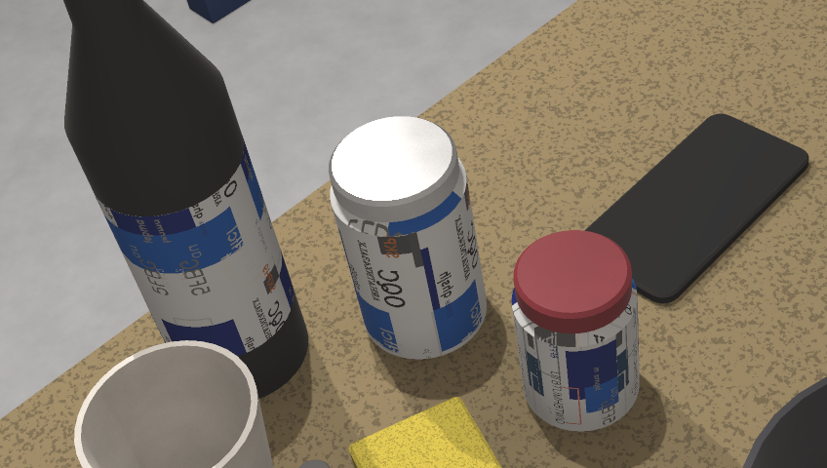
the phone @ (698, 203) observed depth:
714 mm.
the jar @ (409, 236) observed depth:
598 mm.
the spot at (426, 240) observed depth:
603 mm.
